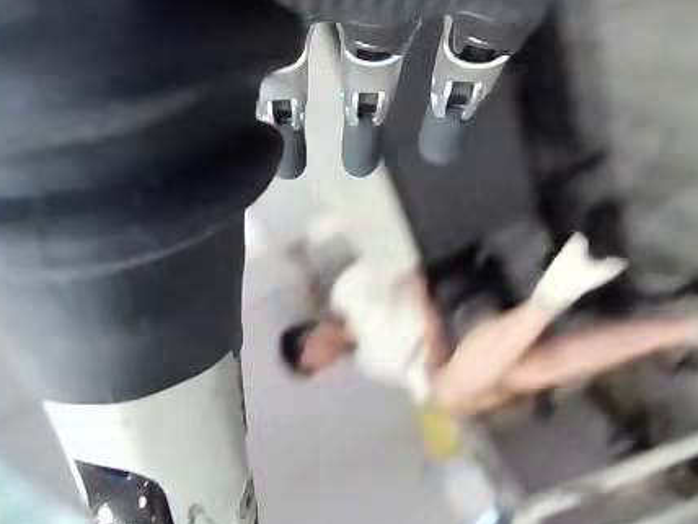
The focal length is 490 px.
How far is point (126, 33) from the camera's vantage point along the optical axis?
4.5cm

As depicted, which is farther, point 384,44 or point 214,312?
point 384,44

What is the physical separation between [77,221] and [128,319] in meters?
0.017

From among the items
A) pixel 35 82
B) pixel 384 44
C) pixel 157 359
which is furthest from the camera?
pixel 384 44

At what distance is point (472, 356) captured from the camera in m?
1.028

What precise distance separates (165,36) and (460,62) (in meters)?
0.108

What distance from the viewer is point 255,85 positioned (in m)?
0.060

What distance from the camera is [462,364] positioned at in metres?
1.049

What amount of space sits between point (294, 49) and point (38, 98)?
0.030 m

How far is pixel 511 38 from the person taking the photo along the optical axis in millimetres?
121

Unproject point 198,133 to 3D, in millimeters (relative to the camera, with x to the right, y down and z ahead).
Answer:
(-18, -15, 58)

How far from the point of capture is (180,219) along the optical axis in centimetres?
5.9

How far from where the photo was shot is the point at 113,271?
6.0 cm

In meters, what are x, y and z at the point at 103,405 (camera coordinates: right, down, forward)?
(-0.038, 0.022, 0.072)

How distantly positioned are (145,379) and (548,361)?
103.6 centimetres

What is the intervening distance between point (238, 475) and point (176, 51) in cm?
7.9

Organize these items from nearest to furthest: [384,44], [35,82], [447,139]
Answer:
[35,82] < [384,44] < [447,139]

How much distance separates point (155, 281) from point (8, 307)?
0.067 feet

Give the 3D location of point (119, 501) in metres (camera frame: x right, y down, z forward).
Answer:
(-0.039, 0.041, 0.080)

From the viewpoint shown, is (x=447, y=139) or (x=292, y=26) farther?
(x=447, y=139)

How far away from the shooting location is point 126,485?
7.8 cm

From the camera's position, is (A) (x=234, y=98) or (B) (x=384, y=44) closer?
(A) (x=234, y=98)

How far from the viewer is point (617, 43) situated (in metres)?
1.106
